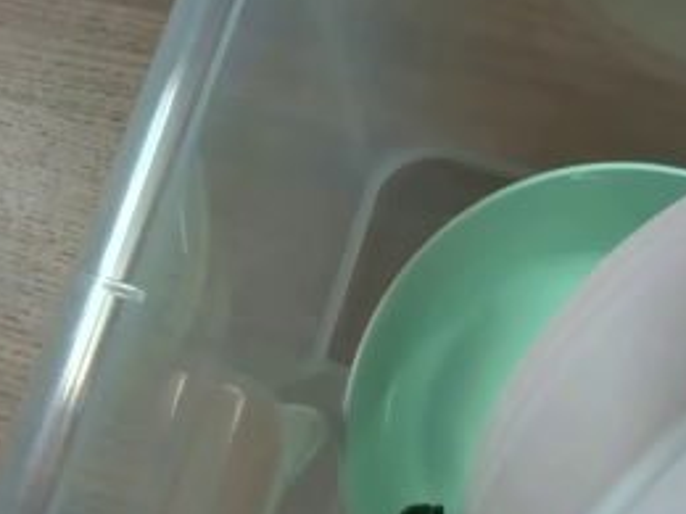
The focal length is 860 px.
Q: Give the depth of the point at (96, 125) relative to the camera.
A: The depth is 25.6 cm.
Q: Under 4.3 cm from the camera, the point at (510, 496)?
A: No
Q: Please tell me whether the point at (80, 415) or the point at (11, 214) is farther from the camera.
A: The point at (11, 214).
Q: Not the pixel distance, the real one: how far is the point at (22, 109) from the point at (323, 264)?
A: Best guess: 9.8 cm.
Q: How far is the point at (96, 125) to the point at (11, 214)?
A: They're about 3.4 cm apart.
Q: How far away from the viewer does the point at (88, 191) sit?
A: It's about 25.3 cm away.
